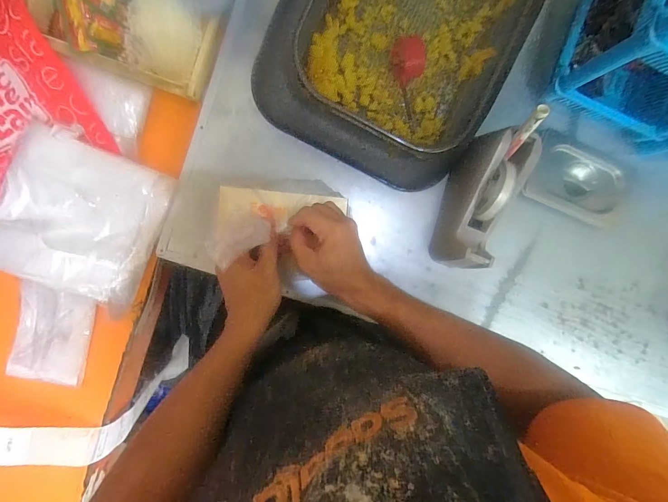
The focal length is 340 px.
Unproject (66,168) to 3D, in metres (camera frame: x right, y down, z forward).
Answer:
(-0.367, -0.113, 0.472)

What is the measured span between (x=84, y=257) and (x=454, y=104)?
1.926 ft

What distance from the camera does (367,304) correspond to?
0.41 m

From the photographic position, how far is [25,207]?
0.47m

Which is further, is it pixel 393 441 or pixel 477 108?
pixel 477 108

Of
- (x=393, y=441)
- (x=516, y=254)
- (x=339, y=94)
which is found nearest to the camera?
(x=393, y=441)

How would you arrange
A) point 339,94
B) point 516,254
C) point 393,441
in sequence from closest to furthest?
point 393,441 → point 339,94 → point 516,254

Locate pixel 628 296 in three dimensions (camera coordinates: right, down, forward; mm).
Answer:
(515, 79, 601)

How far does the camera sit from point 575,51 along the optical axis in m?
0.54

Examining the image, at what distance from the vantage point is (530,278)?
58.3cm

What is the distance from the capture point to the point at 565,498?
187 mm

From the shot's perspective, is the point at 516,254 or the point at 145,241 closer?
the point at 145,241

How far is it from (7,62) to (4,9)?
6.4cm

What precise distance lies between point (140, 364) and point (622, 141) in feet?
2.90

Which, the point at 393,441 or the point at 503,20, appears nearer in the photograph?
the point at 393,441

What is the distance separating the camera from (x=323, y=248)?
390 millimetres

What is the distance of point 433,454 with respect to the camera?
0.19m

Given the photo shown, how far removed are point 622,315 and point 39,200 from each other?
3.046 ft

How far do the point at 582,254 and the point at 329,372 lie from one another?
50.9 centimetres

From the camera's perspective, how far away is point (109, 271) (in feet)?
1.63

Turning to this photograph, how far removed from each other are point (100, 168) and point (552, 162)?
26.67 inches

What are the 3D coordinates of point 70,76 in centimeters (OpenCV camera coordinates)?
(-35.0, -23.2, 45.8)

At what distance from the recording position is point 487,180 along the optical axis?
476mm
